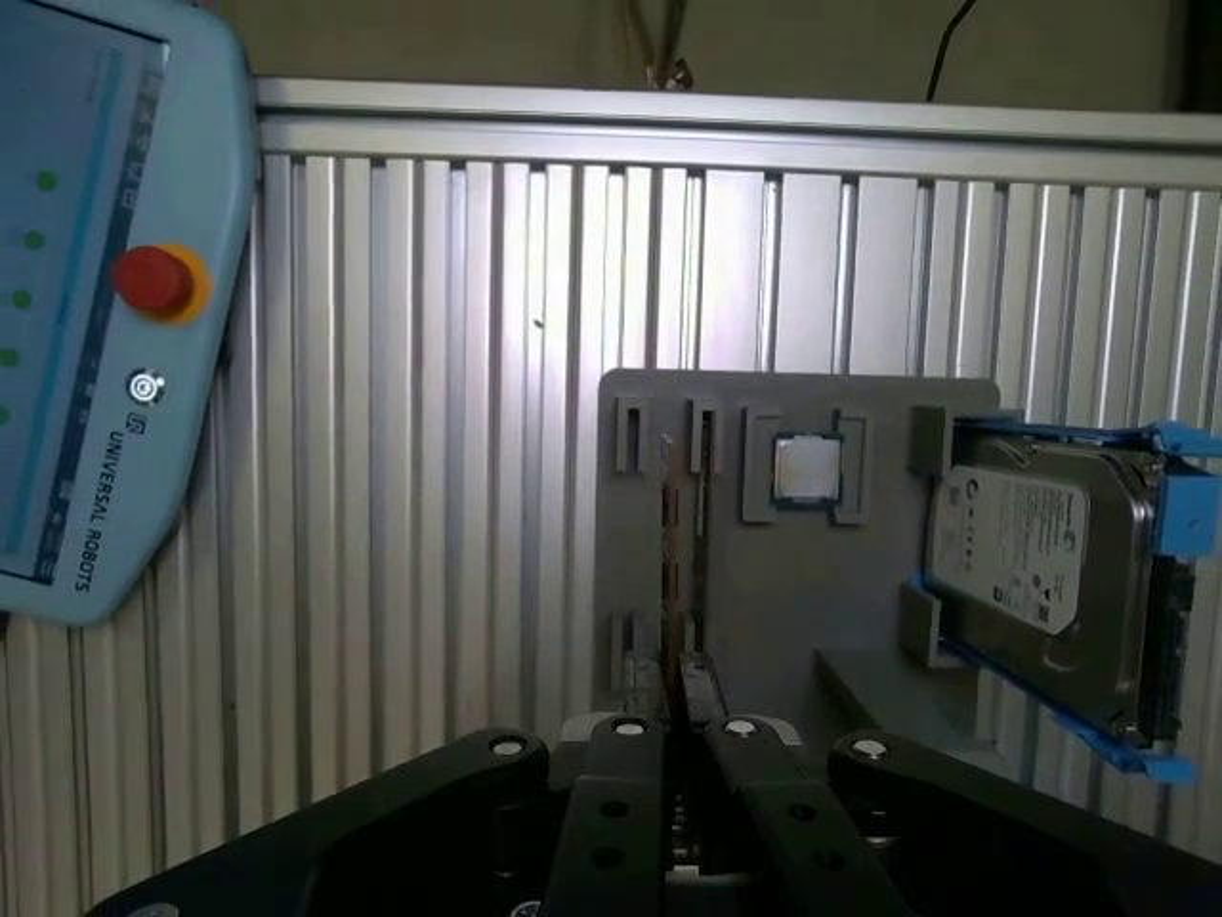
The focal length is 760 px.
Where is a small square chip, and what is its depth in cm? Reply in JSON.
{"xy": [806, 470], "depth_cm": 37.3}
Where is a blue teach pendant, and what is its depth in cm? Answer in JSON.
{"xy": [98, 304], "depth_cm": 34.8}
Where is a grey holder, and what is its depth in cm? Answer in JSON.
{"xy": [764, 612], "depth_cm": 39.2}
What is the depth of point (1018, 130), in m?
0.373
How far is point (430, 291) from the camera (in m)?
0.381
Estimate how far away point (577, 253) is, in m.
0.380
